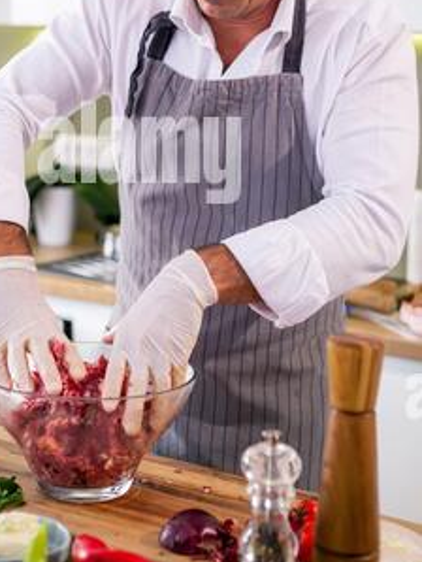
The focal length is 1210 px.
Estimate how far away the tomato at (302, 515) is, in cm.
132.7
